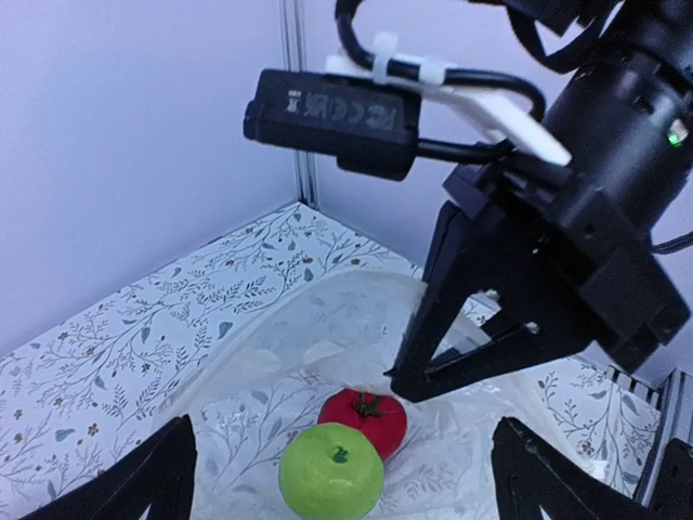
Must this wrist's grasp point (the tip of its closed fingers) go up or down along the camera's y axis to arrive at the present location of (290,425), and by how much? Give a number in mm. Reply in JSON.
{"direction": "down", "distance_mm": 123}

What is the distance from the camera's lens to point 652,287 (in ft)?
0.23

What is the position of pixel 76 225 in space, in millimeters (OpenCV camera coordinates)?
(-396, -44, 449)

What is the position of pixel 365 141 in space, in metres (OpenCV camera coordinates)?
(0.006, -0.031, 0.097)

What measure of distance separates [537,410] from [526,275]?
0.33 metres

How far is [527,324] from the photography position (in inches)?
4.66

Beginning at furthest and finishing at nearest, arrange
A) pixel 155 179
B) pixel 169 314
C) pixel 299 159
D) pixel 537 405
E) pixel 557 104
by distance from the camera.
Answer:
pixel 299 159, pixel 155 179, pixel 169 314, pixel 537 405, pixel 557 104

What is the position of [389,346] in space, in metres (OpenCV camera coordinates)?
(0.055, 0.108, 0.429)

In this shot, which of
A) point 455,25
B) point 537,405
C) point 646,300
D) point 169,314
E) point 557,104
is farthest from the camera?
point 169,314

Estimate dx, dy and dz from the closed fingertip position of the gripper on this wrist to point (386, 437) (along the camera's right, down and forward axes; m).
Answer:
(0.036, 0.102, 0.193)

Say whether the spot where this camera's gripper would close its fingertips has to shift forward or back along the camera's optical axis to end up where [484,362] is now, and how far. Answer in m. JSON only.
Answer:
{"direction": "forward", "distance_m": 0.036}

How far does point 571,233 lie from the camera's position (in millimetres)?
72

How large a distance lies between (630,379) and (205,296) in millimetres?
611

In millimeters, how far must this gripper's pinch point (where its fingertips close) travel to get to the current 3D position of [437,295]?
55

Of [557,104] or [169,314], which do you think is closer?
[557,104]

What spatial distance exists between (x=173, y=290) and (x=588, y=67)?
56.0 cm

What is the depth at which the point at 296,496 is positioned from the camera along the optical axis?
0.685ft

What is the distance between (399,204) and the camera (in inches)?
23.85

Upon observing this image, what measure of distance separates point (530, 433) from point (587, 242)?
4.9 cm

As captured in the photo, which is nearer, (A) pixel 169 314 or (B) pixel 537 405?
(B) pixel 537 405

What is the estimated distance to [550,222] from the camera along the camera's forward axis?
76mm

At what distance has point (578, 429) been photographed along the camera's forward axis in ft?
1.03

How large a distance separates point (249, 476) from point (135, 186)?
1.431 ft

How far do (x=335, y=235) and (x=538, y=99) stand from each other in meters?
0.54

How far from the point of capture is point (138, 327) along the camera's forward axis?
46.1cm

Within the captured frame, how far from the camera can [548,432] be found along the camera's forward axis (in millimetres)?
319

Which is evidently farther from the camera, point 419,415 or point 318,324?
point 318,324
